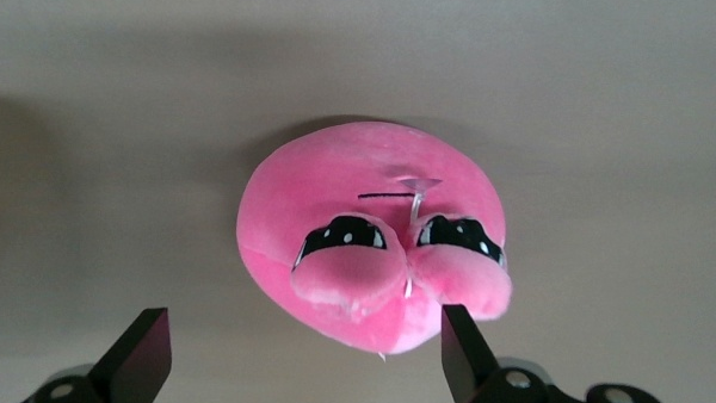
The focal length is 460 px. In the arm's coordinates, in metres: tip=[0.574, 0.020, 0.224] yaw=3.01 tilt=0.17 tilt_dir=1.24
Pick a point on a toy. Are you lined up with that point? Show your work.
Toy: pixel (370, 227)
Spot straight below the gripper: (322, 196)
Gap right in the image ≈ 0.026 m
Gap up in the image ≈ -0.001 m
Image right, in the arm's axes = (cos(yaw), sin(yaw)) = (cos(3.01), sin(3.01)) = (-0.991, 0.131)
Image up, in the arm's axes = (-sin(yaw), cos(yaw)) = (-0.131, -0.991)
Move = gap right · image right + gap up · image up = 0.026 · (-0.991, 0.131) + (-0.001) · (-0.131, -0.991) = (-0.026, 0.004) m
Target = tip + move = (0.574, 0.020) + (-0.026, 0.004) = (0.548, 0.024) m
Length of the move = √((-0.026)² + 0.004²) = 0.026 m
Lined up (within 0.02 m)? 0.026 ≥ 0.02, so no
